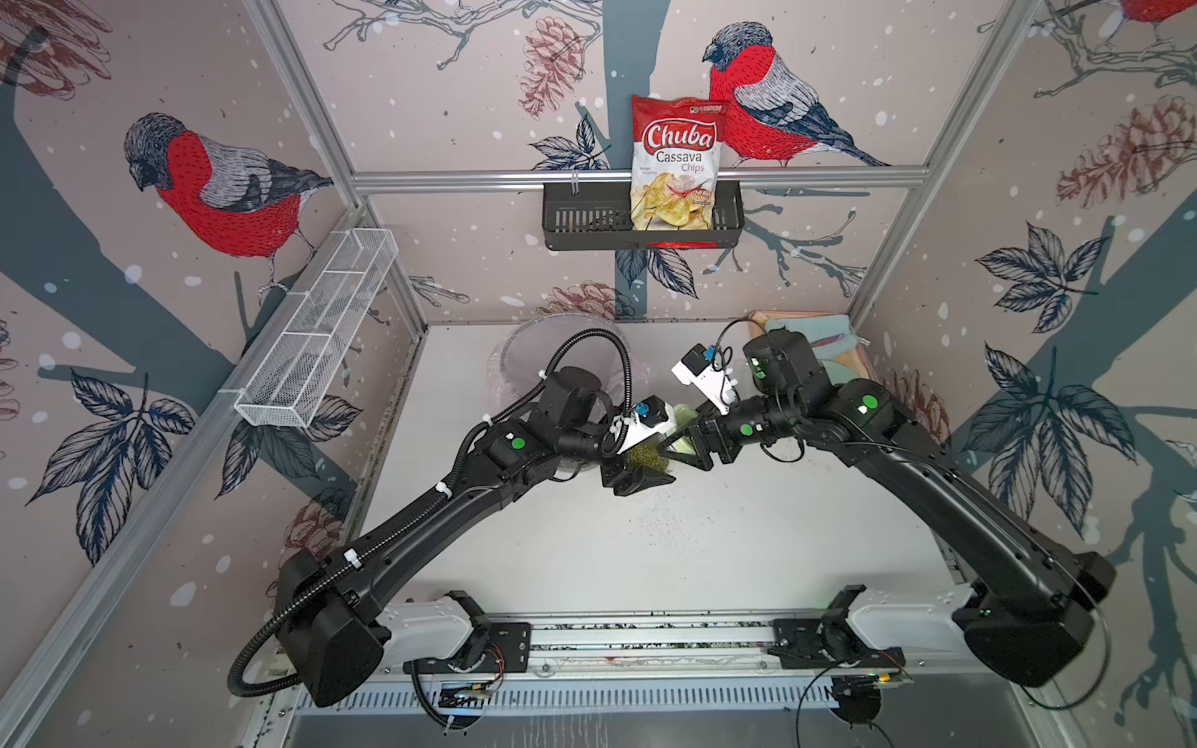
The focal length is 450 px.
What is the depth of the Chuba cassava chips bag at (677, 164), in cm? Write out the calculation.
Real size ≈ 24.6 cm
Opposite edges: (675, 231), (679, 98)
Size in the image = √((679 − 675)² + (231 − 98)²) = 133 px
Distance = focal length × real size / size in the image = 450 × 24.6 / 133 = 83.2 cm
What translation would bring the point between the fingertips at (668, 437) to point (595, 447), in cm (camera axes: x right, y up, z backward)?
-10.4, -0.6, 4.9
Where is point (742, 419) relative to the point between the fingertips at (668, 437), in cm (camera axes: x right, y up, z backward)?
8.1, 3.8, 9.0
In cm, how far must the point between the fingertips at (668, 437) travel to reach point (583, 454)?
13.1
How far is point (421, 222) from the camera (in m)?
1.051
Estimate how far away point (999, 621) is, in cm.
42.4
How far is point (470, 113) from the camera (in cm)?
89.0
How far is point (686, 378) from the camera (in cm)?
59.7
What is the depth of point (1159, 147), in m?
0.571
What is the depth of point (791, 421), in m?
0.530
